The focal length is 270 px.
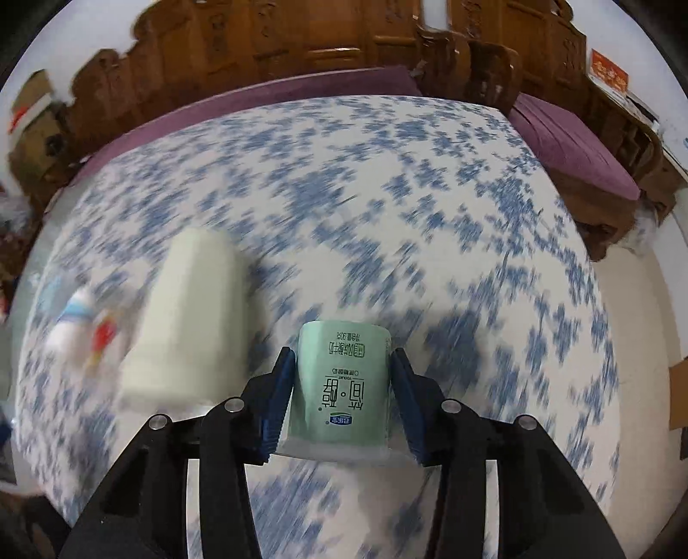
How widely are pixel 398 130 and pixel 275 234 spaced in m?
0.245

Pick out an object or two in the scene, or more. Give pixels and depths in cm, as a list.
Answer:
- floral tablecloth [387,194]: 27.3 cm
- green yogurt cup [342,387]: 10.5 cm
- cream steel cup [189,318]: 13.7 cm

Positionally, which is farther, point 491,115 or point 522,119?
point 522,119

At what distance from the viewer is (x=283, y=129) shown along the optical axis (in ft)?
1.202

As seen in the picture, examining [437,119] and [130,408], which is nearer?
[130,408]

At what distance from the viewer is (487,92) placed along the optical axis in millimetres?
455

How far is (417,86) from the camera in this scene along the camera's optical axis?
2.154ft

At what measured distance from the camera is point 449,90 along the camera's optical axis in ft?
1.451

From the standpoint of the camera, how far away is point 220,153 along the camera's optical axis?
0.357 metres

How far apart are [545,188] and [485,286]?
0.212 metres

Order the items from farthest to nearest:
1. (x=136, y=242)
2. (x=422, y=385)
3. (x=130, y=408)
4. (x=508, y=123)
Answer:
(x=508, y=123) → (x=136, y=242) → (x=130, y=408) → (x=422, y=385)

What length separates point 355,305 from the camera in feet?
0.716

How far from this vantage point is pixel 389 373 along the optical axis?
0.115 metres

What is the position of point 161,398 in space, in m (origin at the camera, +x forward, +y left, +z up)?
(0.111, 0.099, -0.059)

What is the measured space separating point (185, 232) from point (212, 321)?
0.098 meters

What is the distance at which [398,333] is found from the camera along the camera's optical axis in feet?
0.668

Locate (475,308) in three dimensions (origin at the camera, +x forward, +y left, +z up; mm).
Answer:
(206, -114, -15)

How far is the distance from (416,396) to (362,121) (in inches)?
15.93
